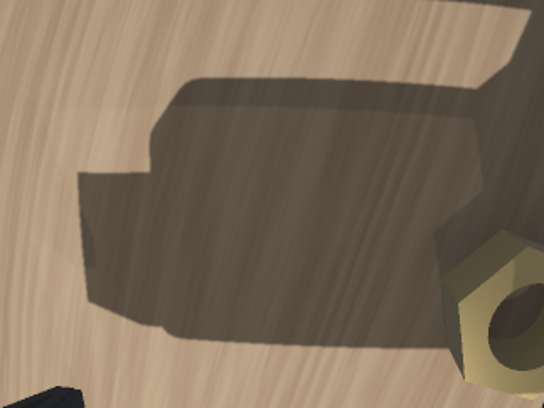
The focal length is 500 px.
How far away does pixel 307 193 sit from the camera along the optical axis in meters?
0.133

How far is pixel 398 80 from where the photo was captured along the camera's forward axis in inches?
4.92

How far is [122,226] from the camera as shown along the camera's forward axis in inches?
5.52

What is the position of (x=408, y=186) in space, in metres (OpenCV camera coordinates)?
(0.036, -0.005, 0.129)

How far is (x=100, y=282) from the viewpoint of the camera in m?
0.144

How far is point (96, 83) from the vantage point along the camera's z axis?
0.134 meters

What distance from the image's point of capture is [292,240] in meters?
0.135

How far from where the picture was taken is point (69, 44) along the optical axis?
134 millimetres

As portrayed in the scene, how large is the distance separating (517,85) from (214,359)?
118mm

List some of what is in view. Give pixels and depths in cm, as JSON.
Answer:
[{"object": "nut", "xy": [543, 339], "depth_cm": 12.1}]

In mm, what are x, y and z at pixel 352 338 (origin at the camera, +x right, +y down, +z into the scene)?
(23, 39, 138)

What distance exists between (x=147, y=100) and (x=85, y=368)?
88mm

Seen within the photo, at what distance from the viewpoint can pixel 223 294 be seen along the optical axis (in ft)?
0.459
